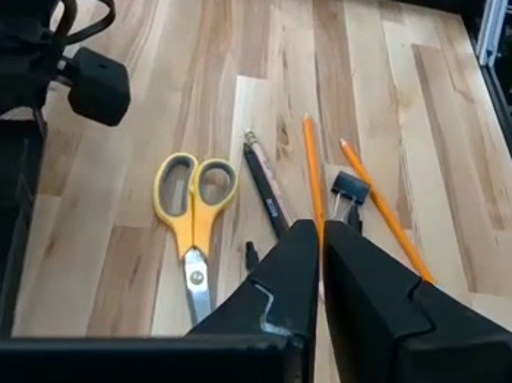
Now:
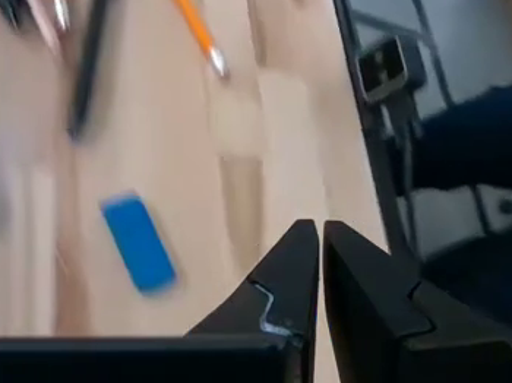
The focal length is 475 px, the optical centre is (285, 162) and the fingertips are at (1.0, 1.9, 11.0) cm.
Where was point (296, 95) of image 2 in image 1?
[506, 314]
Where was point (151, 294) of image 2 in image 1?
out of view
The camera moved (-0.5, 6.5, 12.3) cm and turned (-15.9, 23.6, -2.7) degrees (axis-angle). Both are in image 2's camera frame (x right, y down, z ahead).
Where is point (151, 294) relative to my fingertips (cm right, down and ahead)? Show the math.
Same point in image 1: out of view, so can't triangulate
Depth by eye ≈ 24.7 cm
Right of the camera = (x − centre x) × depth / focal length = (151 − 285) × 24.7 / 475 = -7.0 cm
Down from the camera = (y − centre y) × depth / focal length = (294 − 162) × 24.7 / 475 = 6.9 cm
Offset = (right, down, depth) − fingertips = (-7.0, 6.9, 24.7) − (1.0, 1.9, 11.0) = (-8.0, 5.0, 13.7) cm
Between the fingers? no
